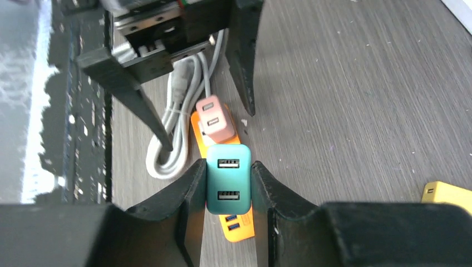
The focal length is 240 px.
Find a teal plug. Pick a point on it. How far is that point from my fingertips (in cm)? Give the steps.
Where the fingertips would meet: at (228, 165), depth ≈ 14.9 cm
Teal plug: at (228, 157), depth ≈ 13.4 cm
Ahead = object depth - fingertip depth = 13.4 - 14.9 = -1.5 cm
Right of the fingertips ≈ 0.0 cm
Down from the fingertips ≈ -0.7 cm
Distance = sqrt(ahead^2 + right^2 + down^2) = sqrt((-1.5)^2 + 0.0^2 + (-0.7)^2) = 1.7 cm
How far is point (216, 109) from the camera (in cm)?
24.5
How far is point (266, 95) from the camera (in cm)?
32.3
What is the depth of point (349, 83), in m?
0.309
